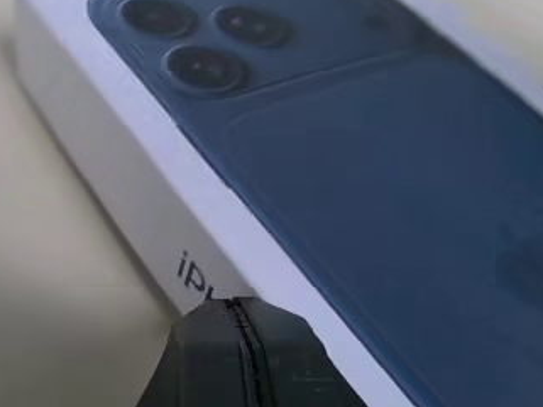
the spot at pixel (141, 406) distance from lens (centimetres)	6.8
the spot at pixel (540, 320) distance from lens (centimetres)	11.6
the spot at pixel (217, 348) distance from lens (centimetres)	7.5
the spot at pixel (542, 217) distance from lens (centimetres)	13.6
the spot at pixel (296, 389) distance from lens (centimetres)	6.9
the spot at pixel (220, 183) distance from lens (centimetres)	11.4
